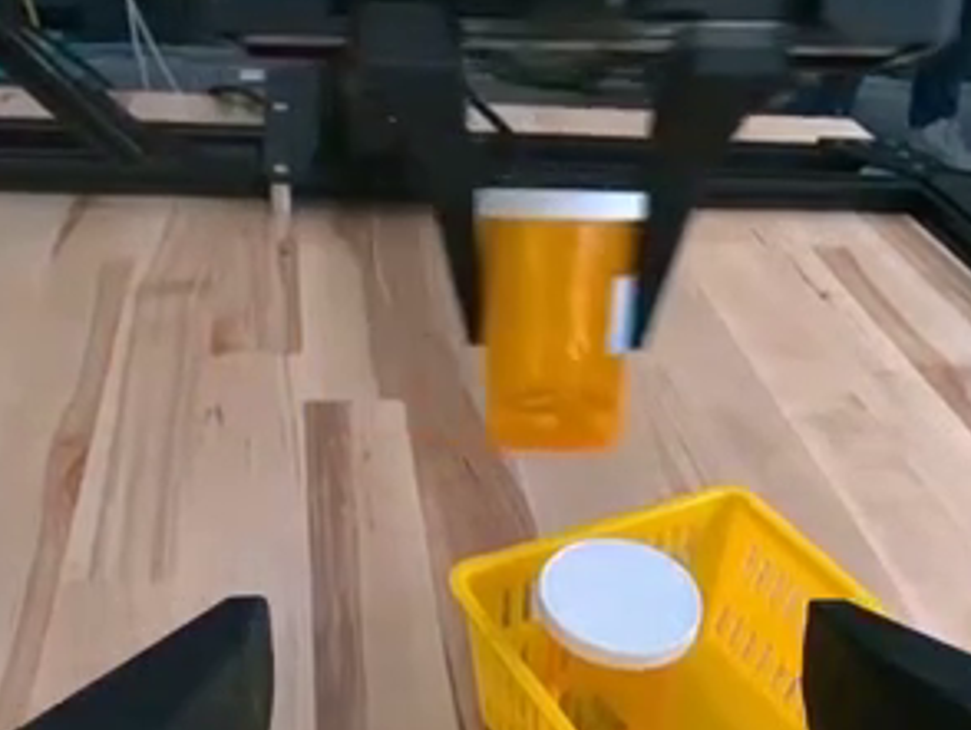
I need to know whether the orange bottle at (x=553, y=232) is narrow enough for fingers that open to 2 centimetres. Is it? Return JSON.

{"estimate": false}

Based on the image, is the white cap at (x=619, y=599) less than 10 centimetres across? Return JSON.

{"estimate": true}

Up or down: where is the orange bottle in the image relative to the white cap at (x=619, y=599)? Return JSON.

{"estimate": "up"}

